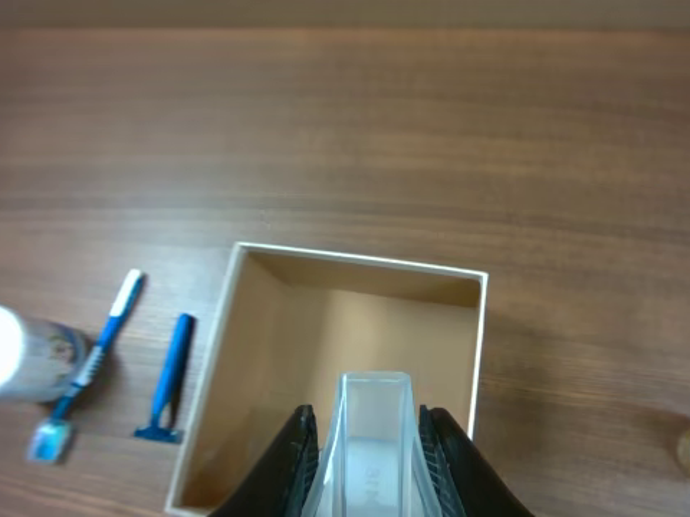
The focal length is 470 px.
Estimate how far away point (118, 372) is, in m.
0.433
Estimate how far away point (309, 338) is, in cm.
42.1
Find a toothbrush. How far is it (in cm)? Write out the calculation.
Position in the image: (56, 430)
Opposite edges: (39, 461), (135, 269)
Apparent span = sqrt((135 - 39)^2 + (461 - 269)^2) = 215 px
True span: about 18.9 cm
Distance from the camera = focal length * true span / apparent span = 470 * 18.9 / 215 = 41.3 cm
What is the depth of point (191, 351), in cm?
43.2
